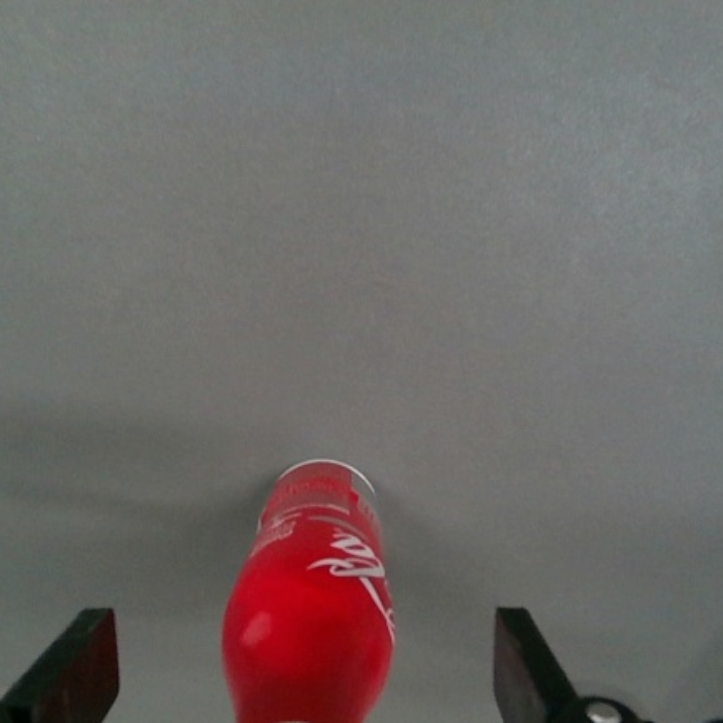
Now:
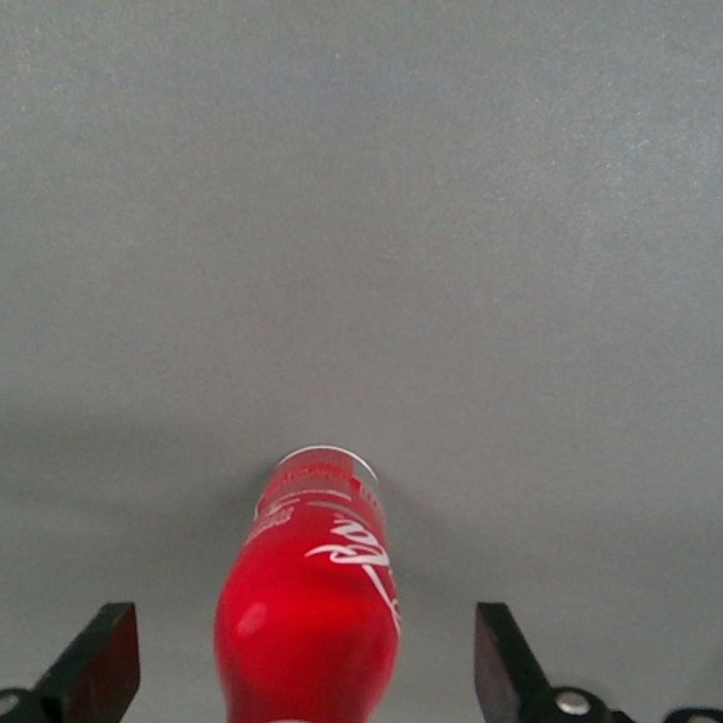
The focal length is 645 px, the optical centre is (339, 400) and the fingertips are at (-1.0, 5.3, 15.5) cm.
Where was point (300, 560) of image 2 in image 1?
[302, 573]
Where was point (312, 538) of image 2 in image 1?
[313, 552]
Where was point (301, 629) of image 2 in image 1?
[303, 638]
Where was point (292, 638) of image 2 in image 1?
[294, 646]
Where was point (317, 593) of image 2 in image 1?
[317, 605]
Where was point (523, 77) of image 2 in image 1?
[514, 110]
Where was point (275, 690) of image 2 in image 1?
[279, 694]
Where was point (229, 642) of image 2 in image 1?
[235, 649]
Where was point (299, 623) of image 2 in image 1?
[300, 633]
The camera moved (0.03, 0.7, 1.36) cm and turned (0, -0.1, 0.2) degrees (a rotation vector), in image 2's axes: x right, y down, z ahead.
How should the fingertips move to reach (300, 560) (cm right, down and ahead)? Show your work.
Match in image 1: (302, 573)
Lens distortion: small
Corrected for the turn = (302, 573) rotated by (0, 0.1, -0.2) degrees = (304, 573)
Shift in y = 573 - 560 = 13 px
Pixels from centre = 573 - 400 = 173 px
Depth = (focal length * move down - pixels from centre * move ahead) / shift = (645 * 0.7 - 173 * 1.36) / 13 = (451.5 - 235.28) / 13 = 216.22 / 13 = 16.6 cm
Right of the camera = (x - centre x) * depth / focal length = (300 - 339) * 16.6 / 645 = -1.0 cm
Down from the camera = (y - centre y) * depth / focal length = (560 - 400) * 16.6 / 645 = 4.1 cm
Offset = (right, down, depth) - fingertips = (-1.0, 4.1, 16.6) - (-1.0, 5.3, 15.5) = (0.0, -1.2, 1.1) cm
If I closed now, would that point be between the fingertips? maybe
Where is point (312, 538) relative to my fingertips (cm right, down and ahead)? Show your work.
Match in image 1: (313, 552)
Lens distortion: small
Corrected for the turn = (313, 552) rotated by (0, 0.1, -0.2) degrees = (315, 552)
Shift in y = 552 - 538 = 14 px
Pixels from centre = 552 - 400 = 152 px
Depth = (focal length * move down - pixels from centre * move ahead) / shift = (645 * 0.7 - 152 * 1.36) / 14 = (451.5 - 206.72) / 14 = 244.78 / 14 = 17.5 cm
Right of the camera = (x - centre x) * depth / focal length = (312 - 339) * 17.5 / 645 = -0.7 cm
Down from the camera = (y - centre y) * depth / focal length = (538 - 400) * 17.5 / 645 = 3.7 cm
Offset = (right, down, depth) - fingertips = (-0.7, 3.7, 17.5) - (-1.0, 5.3, 15.5) = (0.3, -1.6, 2.0) cm
If I closed now, would that point be between the fingertips? no
